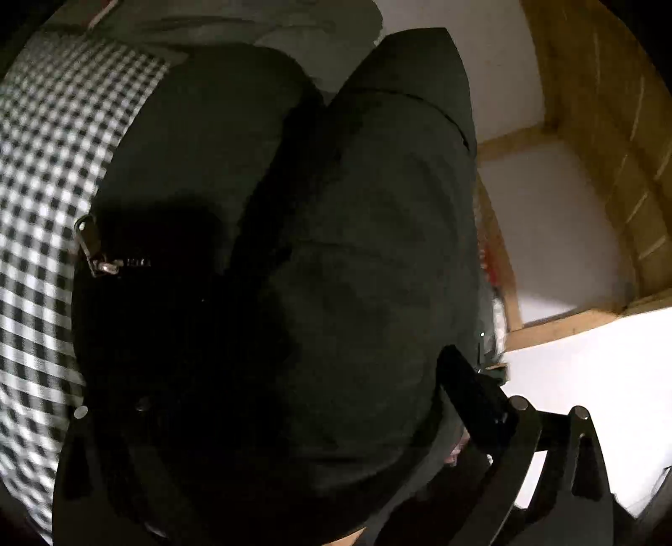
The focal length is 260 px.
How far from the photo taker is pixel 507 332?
39.60 inches

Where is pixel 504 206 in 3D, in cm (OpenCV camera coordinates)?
(85.6, -36.7, 106.7)

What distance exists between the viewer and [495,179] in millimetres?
1106

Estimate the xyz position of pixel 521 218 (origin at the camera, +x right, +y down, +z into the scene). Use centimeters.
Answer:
(92.1, -30.3, 101.1)

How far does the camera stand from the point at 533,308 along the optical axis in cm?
93.7

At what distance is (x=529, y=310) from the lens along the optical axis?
3.108 ft

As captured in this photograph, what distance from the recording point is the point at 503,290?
40.48 inches

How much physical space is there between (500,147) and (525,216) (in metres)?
0.45

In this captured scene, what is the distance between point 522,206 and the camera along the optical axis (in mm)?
1008

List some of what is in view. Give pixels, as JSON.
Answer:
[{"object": "bulky dark jacket", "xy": [293, 252]}, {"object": "black-and-white checked cloth", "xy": [51, 168]}, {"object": "grey garment", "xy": [252, 29]}]

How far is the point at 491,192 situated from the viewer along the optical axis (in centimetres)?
111.5

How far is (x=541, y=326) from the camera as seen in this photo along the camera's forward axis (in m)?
0.91

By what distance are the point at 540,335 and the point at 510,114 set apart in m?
1.19
